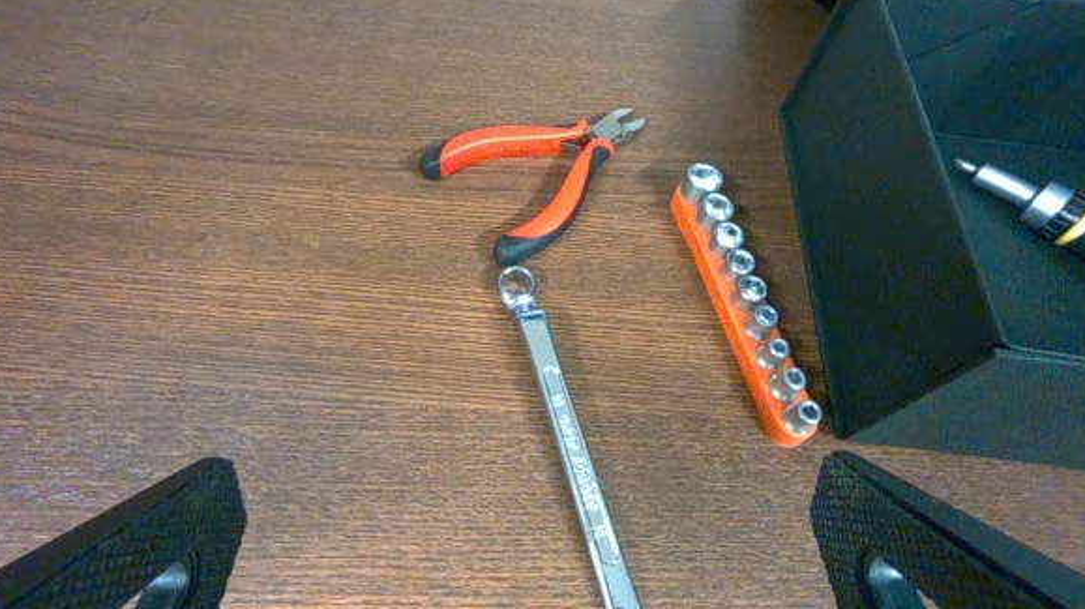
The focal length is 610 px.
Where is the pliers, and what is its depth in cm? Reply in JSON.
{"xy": [486, 143], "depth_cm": 27.7}
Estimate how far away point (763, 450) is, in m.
0.225
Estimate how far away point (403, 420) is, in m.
0.218
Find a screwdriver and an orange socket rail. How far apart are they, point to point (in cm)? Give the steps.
Screwdriver: pixel (1074, 218), depth: about 27.2 cm
Orange socket rail: pixel (731, 317), depth: about 24.1 cm
Gap across the image: about 17.1 cm
Depth gap = 27.2 - 24.1 = 3.1 cm
Straight-line distance = sqrt(gap across the image^2 + depth gap^2) = sqrt(17.1^2 + 3.1^2) = 17.4 cm
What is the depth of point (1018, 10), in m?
0.267
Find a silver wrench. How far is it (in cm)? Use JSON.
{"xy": [516, 282], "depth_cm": 24.7}
